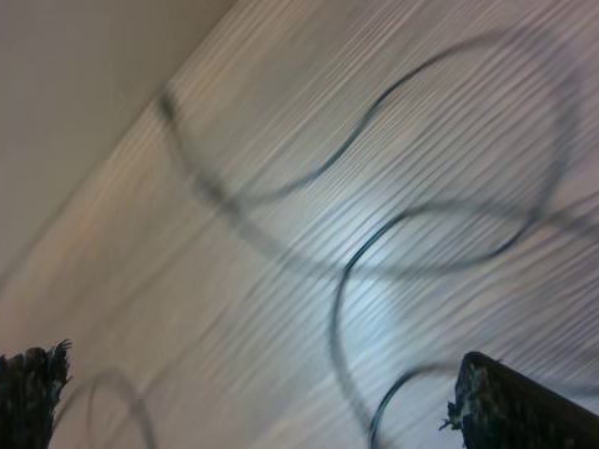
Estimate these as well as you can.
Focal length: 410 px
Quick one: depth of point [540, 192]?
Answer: approx. 13.9 inches
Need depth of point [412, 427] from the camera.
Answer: approx. 14.5 inches
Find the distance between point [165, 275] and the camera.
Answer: approx. 17.9 inches
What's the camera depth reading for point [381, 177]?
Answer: approx. 15.5 inches
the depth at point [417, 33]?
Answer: approx. 15.5 inches
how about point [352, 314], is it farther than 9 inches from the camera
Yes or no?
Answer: yes
